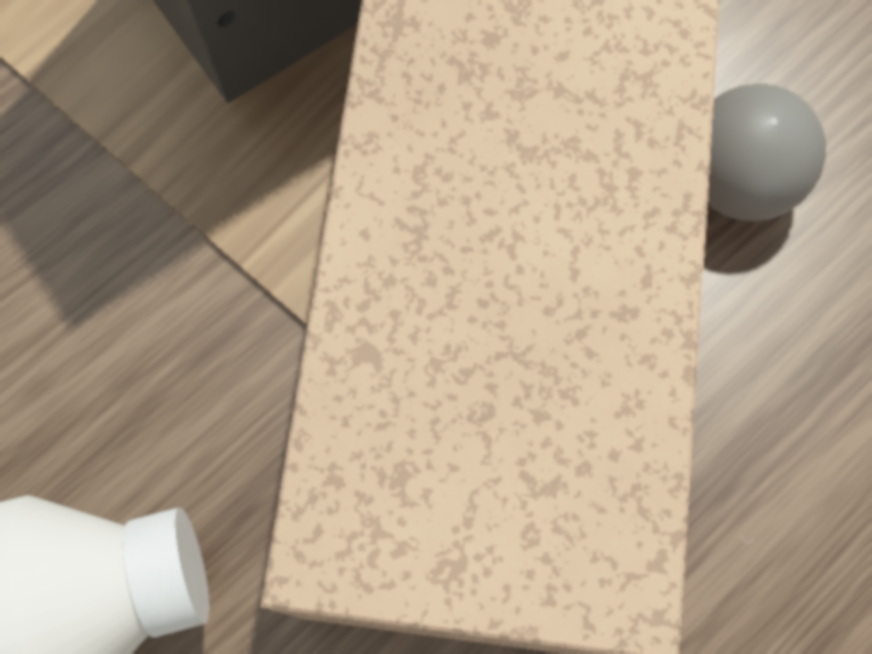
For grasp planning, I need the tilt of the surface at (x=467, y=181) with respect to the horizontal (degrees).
0 degrees
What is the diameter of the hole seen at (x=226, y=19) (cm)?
0.6 cm
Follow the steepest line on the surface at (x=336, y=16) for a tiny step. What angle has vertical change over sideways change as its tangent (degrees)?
90 degrees
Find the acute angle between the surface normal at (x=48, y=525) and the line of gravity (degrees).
54 degrees
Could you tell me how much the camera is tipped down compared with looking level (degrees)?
73 degrees
